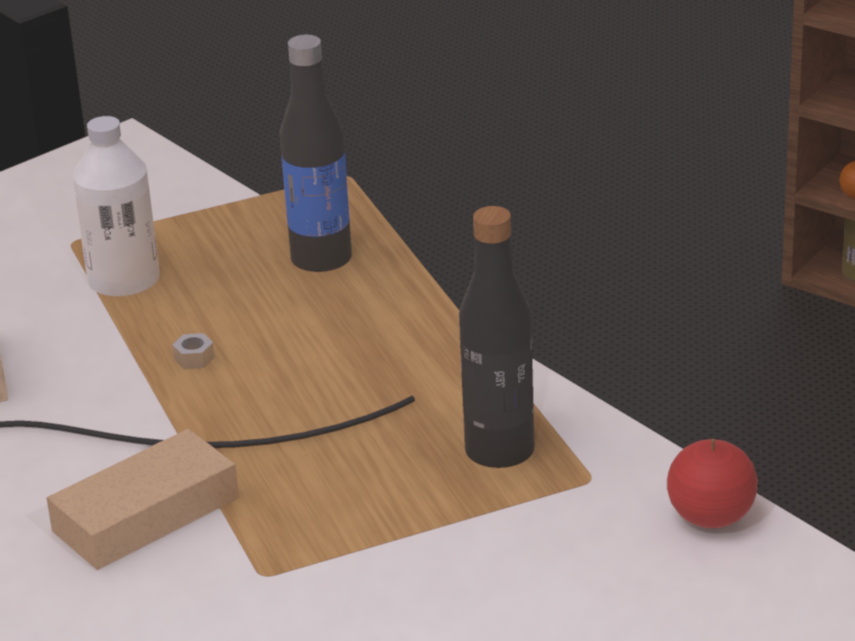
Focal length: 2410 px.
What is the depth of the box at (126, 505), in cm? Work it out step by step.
Physical span ~ 15.1 cm
Endpoints: (61, 538), (225, 456)
Span in pixels = sqrt((225 - 61)**2 + (538 - 456)**2) = 183 px
Depth = focal length * physical span / span in pixels = 2410 * 15.1 / 183 = 198.9 cm
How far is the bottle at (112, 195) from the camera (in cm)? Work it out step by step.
Physical span ~ 17.5 cm
Endpoints: (102, 117), (126, 295)
Span in pixels = sqrt((126 - 102)**2 + (295 - 117)**2) = 180 px
Depth = focal length * physical span / span in pixels = 2410 * 17.5 / 180 = 234.3 cm
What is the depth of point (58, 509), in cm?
196.2
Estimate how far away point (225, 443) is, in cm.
207.7
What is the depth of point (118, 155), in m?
2.235
